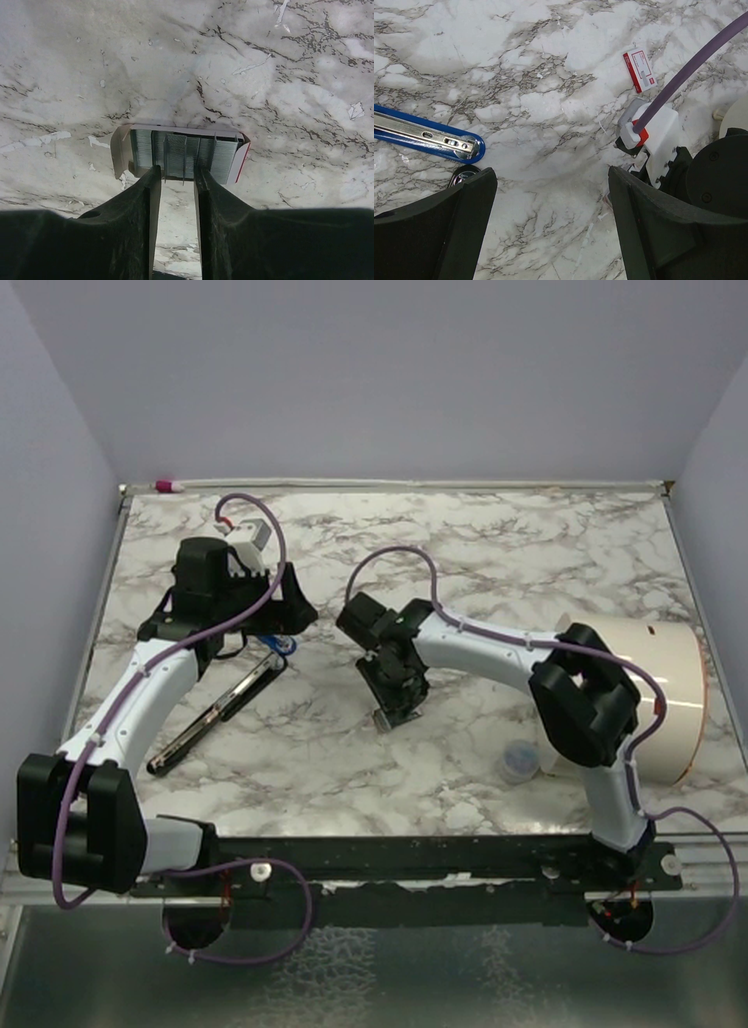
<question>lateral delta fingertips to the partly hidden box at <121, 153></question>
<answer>3.4 centimeters left</answer>
